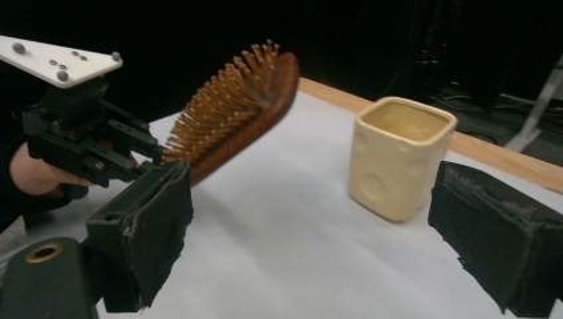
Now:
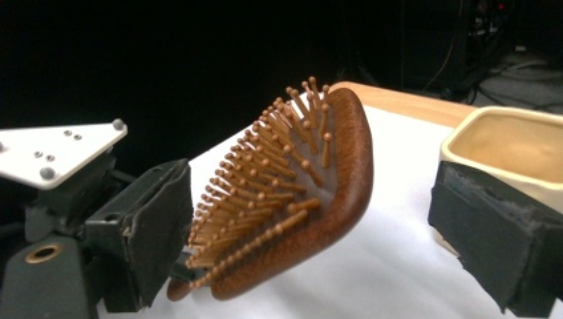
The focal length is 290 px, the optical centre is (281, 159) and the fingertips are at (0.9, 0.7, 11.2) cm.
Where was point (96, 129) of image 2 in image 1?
[98, 56]
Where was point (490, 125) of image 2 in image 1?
[394, 112]
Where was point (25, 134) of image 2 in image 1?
[42, 47]
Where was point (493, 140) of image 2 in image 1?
[396, 123]
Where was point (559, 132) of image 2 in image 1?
[431, 118]
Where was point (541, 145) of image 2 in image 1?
[422, 128]
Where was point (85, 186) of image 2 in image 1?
[83, 98]
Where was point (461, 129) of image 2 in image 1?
[372, 108]
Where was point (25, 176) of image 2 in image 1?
[45, 73]
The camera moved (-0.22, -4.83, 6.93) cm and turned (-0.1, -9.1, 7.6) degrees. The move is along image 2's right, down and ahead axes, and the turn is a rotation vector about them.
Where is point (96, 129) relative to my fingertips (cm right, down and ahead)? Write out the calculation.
Match in image 1: (98, 56)
Lens distortion: small
With the camera's turn undone = (98, 56) rotated by (0.1, 9.1, -7.6) degrees = (146, 84)
Shift in x = 146 - 96 = 50 px
Pixels from centre = 146 - 281 = -135 px
Depth = (focal length * move right - pixels from centre * move ahead) / shift = (290 * (-0.22) - (-135) * 6.93) / 50 = (-63.8 - (-935.55)) / 50 = 871.75 / 50 = 17.4 cm
Right of the camera = (x - centre x) * depth / focal length = (96 - 281) * 17.4 / 290 = -11.1 cm
Down from the camera = (y - centre y) * depth / focal length = (129 - 159) * 17.4 / 290 = -1.8 cm
From the fingertips = (right, down, depth) - fingertips = (-11.1, -1.8, 17.4) - (0.9, 0.7, 11.2) = (-12.0, -2.5, 6.2) cm
Between the fingers? no
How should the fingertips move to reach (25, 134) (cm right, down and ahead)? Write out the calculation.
Match in image 1: (42, 47)
Lens distortion: small
With the camera's turn undone = (42, 47) rotated by (0.1, 9.1, -7.6) degrees = (100, 85)
Shift in x = 100 - 25 = 75 px
Pixels from centre = 100 - 281 = -181 px
Depth = (focal length * move right - pixels from centre * move ahead) / shift = (290 * (-0.22) - (-181) * 6.93) / 75 = (-63.8 - (-1254.33)) / 75 = 1190.53 / 75 = 15.9 cm
Right of the camera ~ -14.2 cm
Down from the camera ~ -1.3 cm
From the fingertips = (right, down, depth) - fingertips = (-14.2, -1.3, 15.9) - (0.9, 0.7, 11.2) = (-15.1, -2.0, 4.7) cm
Between the fingers? no
